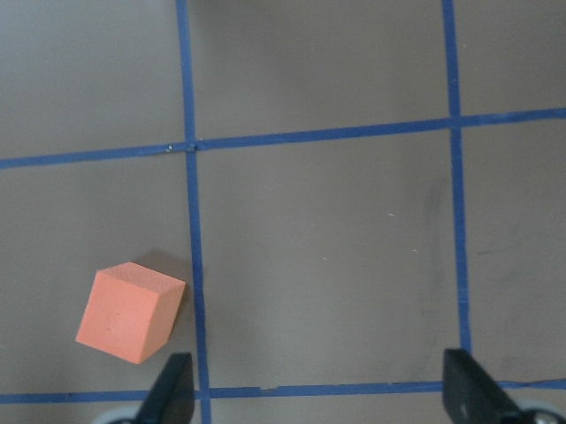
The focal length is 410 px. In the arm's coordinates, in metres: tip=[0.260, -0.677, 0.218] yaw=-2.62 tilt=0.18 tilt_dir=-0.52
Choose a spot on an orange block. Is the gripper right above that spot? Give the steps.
Orange block: at (130, 313)
Going straight down, the gripper lands at: (322, 288)
Offset right in the image ≈ -0.155 m
Offset up in the image ≈ -0.011 m
Image right, in the arm's axes = (cos(yaw), sin(yaw)) = (cos(-2.62), sin(-2.62)) = (-0.867, -0.498)
Image up, in the arm's axes = (-sin(yaw), cos(yaw)) = (0.498, -0.867)
Move = offset right × image right + offset up × image up = -0.155 × (-0.867, -0.498) + (-0.011) × (0.498, -0.867) = (0.129, 0.087) m
Goal = tip + move = (0.260, -0.677) + (0.129, 0.087) = (0.389, -0.590) m
Length of the move = √(0.129² + 0.087²) = 0.156 m
Lined up (within 0.02 m)? 0.156 ≥ 0.02, so no
